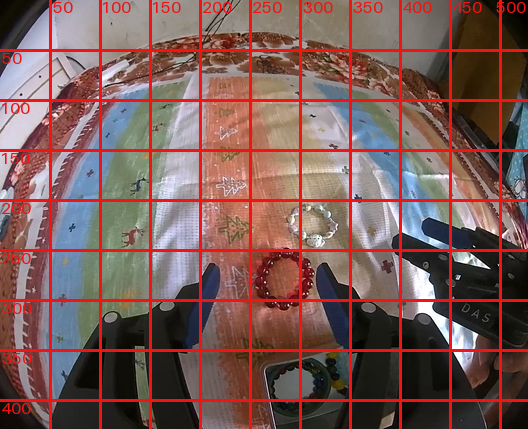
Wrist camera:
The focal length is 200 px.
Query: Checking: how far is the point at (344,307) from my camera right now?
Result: 0.077m.
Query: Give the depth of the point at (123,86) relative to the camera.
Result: 0.438m.
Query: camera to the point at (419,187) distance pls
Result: 0.334m.
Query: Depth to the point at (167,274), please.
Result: 0.205m.
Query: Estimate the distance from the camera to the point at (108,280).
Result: 0.185m.
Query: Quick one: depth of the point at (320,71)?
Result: 0.588m.
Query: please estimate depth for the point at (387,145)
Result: 0.391m.
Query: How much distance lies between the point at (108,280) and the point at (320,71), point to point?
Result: 0.836m.
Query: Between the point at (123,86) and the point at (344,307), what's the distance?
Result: 0.787m.
